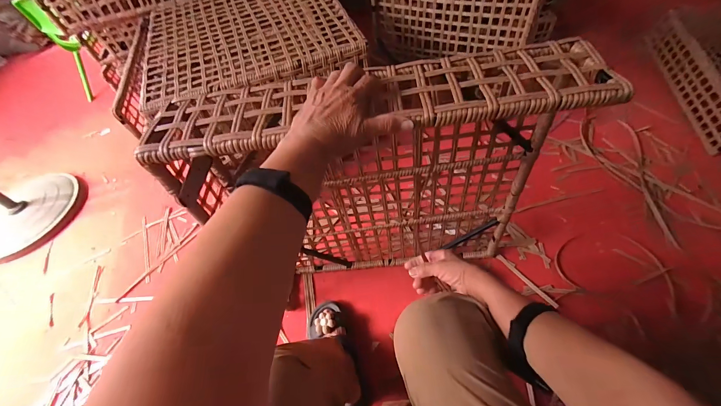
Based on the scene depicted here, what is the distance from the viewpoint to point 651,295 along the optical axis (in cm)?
85.5

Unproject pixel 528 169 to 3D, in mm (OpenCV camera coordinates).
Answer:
(352, -71, 639)

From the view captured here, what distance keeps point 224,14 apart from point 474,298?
117.3 cm

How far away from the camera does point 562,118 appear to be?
124.6 cm

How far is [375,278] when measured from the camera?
0.932 metres

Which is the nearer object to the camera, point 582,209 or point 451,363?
point 451,363

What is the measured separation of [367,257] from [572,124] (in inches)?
39.73

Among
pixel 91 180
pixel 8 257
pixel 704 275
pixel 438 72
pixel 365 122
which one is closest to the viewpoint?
pixel 365 122

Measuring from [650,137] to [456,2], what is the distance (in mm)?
895

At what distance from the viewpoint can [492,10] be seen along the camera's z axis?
43.50 inches

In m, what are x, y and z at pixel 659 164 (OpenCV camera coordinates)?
(1.106, -0.142, 1.126)

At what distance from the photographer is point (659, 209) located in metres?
0.997

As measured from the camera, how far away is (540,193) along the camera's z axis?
1089 mm

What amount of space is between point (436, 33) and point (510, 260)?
948 millimetres

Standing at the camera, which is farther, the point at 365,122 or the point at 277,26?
the point at 277,26

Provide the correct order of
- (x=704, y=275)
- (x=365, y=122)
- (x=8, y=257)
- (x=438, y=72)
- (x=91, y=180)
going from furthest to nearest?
(x=91, y=180) → (x=8, y=257) → (x=704, y=275) → (x=438, y=72) → (x=365, y=122)

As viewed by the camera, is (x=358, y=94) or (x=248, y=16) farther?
(x=248, y=16)

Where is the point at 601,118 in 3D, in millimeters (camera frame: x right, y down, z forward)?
(988, -344, 1249)

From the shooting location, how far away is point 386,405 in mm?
725

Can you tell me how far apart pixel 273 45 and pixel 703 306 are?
1353mm

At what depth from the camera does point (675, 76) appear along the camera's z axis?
126.5 cm

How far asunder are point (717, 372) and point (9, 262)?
2098 mm

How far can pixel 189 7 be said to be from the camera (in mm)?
1110
